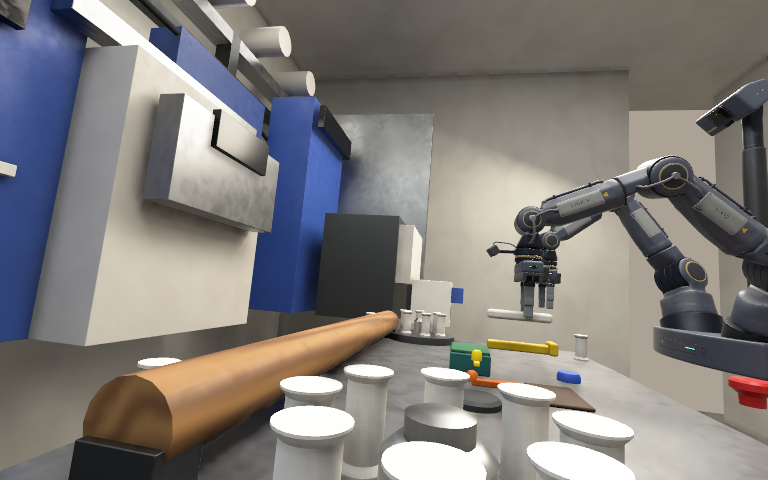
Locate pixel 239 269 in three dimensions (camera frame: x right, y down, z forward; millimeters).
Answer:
(-581, 119, 1487)

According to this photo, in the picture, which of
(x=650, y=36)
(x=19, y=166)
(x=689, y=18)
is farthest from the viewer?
(x=650, y=36)

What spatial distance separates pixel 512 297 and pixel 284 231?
2.025 metres

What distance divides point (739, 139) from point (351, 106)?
11.468 ft

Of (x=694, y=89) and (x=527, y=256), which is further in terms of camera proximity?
(x=694, y=89)

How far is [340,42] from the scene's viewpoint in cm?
322.8

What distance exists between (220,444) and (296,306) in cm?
188.7

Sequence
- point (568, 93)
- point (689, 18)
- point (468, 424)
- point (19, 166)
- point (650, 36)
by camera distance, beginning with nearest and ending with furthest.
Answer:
point (468, 424) → point (19, 166) → point (689, 18) → point (650, 36) → point (568, 93)

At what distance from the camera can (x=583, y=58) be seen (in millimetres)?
3177

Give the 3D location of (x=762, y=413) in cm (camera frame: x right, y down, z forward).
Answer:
(289.2, 132.6, 282.7)

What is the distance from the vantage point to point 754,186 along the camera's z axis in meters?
1.039

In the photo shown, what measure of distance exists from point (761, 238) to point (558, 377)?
1.746 ft

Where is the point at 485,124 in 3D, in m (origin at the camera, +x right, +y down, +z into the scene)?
(0.948, -1.079, 3.455)

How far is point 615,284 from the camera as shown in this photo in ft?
10.035

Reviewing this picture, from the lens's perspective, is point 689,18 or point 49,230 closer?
point 49,230

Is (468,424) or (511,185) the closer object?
(468,424)

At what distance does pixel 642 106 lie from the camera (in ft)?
12.649

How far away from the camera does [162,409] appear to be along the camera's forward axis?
1.014ft

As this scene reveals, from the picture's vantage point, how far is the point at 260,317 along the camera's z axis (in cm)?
322.7

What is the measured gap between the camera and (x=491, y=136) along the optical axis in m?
3.428

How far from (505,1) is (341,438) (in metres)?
3.157

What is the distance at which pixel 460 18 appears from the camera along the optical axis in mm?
2831

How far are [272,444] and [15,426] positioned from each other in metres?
1.717
